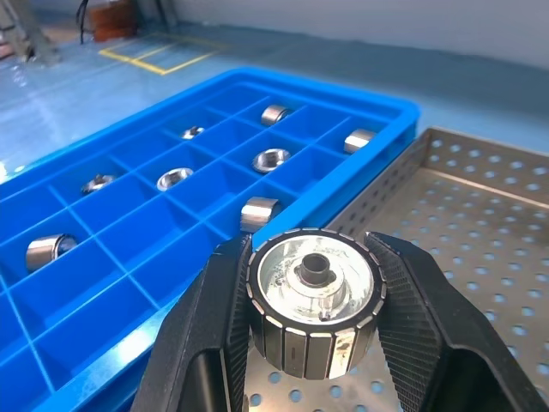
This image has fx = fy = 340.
- i need the depth for pixel 492,245
- 9.5 inches
- What's the distance from my viewpoint to pixel 51,182?
- 11.8 inches
- From the camera, how far is pixel 65,389?
- 5.8 inches
- Taking depth into account, what's the distance between pixel 545,195 and pixel 27,312?
- 14.9 inches
- Checking: how far is pixel 480,140 from my camera right now?
- 10.5 inches
- Compute the depth of pixel 27,312 in camera coordinates.
- 8.6 inches
- Distance of pixel 545,195 from camera < 4.1 inches? (yes/no)
- no
